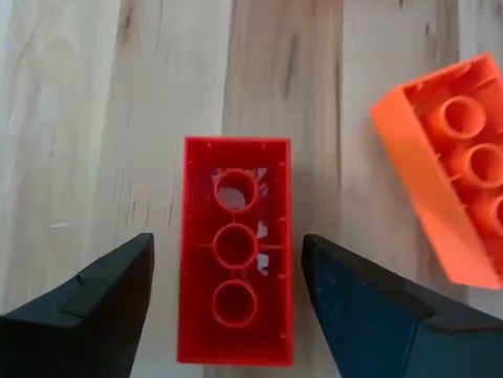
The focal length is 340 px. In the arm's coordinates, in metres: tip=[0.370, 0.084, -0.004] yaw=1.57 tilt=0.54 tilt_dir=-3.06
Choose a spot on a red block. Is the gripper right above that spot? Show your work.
Red block: pixel (235, 300)
Spot straight below the gripper: (235, 251)
Offset right in the image ≈ -0.001 m
Offset up in the image ≈ -0.015 m
Image right, in the arm's axes = (cos(yaw), sin(yaw)) = (cos(1.57), sin(1.57)) = (0.001, 1.000)
Image up, in the arm's axes = (-sin(yaw), cos(yaw)) = (-1.000, 0.001)
Move = offset right × image right + offset up × image up = -0.001 × (0.001, 1.000) + (-0.015) × (-1.000, 0.001) = (0.015, -0.001) m
Goal = tip + move = (0.370, 0.084) + (0.015, -0.001) = (0.385, 0.083) m
Distance to move = √(0.015² + (-0.001)²) = 0.015 m
Lined up (within 0.02 m)? 0.015 < 0.02, so yes
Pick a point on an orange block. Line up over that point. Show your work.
Orange block: pixel (454, 127)
Spot straight below the gripper: (235, 251)
Offset right in the image ≈ 0.070 m
Offset up in the image ≈ 0.037 m
Image right, in the arm's axes = (cos(yaw), sin(yaw)) = (cos(1.57), sin(1.57)) = (0.001, 1.000)
Image up, in the arm's axes = (-sin(yaw), cos(yaw)) = (-1.000, 0.001)
Move = offset right × image right + offset up × image up = 0.070 × (0.001, 1.000) + 0.037 × (-1.000, 0.001) = (-0.037, 0.070) m
Goal = tip + move = (0.370, 0.084) + (-0.037, 0.070) = (0.333, 0.154) m
Distance to move = √((-0.037)² + 0.070²) = 0.079 m
Lined up before the move (within 0.02 m)? 0.079 ≥ 0.02, so no
